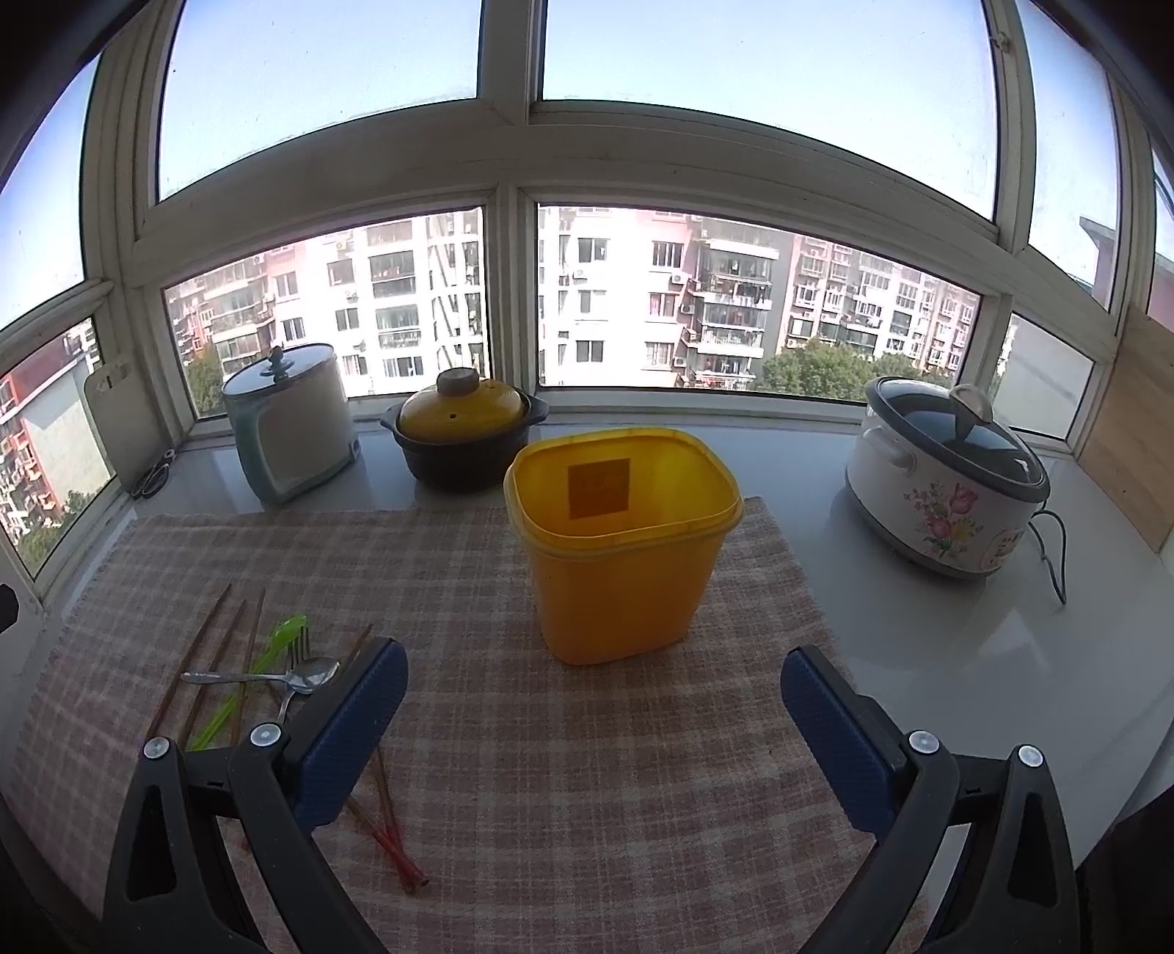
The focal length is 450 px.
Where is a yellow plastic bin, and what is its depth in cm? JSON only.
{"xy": [624, 544], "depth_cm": 24.3}
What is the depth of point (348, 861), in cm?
19.4
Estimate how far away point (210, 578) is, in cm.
36.9
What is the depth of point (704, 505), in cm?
32.2
